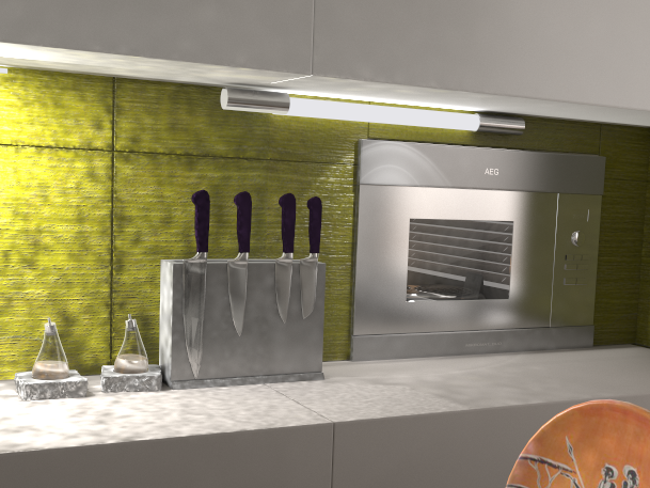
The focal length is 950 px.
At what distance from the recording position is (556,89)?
1776mm

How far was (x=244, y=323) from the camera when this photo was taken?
1.74 meters

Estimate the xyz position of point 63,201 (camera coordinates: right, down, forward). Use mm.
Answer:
(-465, -75, 1741)

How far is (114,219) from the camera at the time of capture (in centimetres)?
178

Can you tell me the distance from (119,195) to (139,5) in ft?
1.45

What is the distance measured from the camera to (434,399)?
1.66 m

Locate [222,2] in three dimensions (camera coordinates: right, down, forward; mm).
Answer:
(-155, -369, 1491)

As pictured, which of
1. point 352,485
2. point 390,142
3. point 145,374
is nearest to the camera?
point 352,485

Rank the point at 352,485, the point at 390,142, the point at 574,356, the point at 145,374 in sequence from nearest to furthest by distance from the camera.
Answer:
1. the point at 352,485
2. the point at 145,374
3. the point at 390,142
4. the point at 574,356

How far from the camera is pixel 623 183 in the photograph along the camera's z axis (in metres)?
2.30

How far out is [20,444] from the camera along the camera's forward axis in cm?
132

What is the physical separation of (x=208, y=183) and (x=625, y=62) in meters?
0.85

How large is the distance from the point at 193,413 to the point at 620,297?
1.25 m

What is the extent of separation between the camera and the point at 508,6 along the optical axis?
5.63ft

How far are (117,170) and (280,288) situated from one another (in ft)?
1.20

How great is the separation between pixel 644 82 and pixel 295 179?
0.73 metres

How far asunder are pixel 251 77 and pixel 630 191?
1.11 m

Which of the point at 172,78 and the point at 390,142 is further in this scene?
the point at 390,142

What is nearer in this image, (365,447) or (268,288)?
(365,447)

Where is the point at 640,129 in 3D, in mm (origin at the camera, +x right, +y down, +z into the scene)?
(782, -284, 2308)

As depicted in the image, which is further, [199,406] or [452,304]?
[452,304]

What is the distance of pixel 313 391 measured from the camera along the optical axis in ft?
5.58

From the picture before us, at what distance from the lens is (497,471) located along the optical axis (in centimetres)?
163
